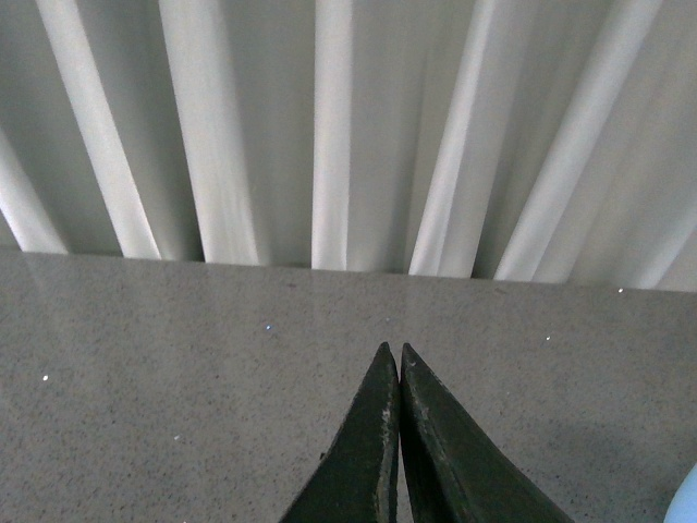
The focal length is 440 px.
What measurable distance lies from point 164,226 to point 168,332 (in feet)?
0.540

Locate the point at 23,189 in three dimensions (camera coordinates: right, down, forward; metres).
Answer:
(-0.427, -0.104, 0.566)

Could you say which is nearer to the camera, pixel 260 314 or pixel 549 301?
pixel 260 314

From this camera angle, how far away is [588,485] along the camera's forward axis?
0.361 meters

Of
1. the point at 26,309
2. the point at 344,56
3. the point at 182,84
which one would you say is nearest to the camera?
the point at 344,56

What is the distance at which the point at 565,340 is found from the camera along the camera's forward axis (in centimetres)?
50.7

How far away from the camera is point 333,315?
21.02 inches

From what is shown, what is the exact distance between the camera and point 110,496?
341 millimetres

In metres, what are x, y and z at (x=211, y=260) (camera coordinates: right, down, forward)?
(-0.194, -0.010, 0.620)

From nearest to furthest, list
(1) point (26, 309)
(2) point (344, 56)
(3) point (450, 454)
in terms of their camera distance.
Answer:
(3) point (450, 454) → (2) point (344, 56) → (1) point (26, 309)

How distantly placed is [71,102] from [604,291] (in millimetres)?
713

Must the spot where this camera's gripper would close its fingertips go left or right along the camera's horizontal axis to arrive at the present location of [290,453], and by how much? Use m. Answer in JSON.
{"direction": "left", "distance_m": 0.059}

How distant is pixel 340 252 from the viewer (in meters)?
0.588

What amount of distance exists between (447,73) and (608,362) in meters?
0.368

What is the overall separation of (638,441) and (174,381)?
449 millimetres

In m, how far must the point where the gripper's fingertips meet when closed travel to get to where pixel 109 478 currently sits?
0.358

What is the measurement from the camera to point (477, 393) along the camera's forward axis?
0.438 metres

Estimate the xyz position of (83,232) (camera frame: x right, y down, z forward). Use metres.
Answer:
(-0.396, -0.053, 0.645)

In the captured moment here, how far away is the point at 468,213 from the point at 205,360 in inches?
13.90

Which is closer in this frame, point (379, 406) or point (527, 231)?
point (379, 406)

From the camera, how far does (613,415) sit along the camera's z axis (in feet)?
1.381

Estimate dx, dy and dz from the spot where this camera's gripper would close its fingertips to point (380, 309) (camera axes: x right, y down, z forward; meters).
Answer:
(0.032, 0.031, 0.443)

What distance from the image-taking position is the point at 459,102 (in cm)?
44.8

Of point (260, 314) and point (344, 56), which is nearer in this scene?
point (344, 56)

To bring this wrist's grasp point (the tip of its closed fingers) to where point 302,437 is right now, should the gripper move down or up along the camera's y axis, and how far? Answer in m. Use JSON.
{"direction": "down", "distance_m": 0.131}

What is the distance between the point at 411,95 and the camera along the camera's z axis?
495 millimetres

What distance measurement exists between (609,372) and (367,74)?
0.410 metres
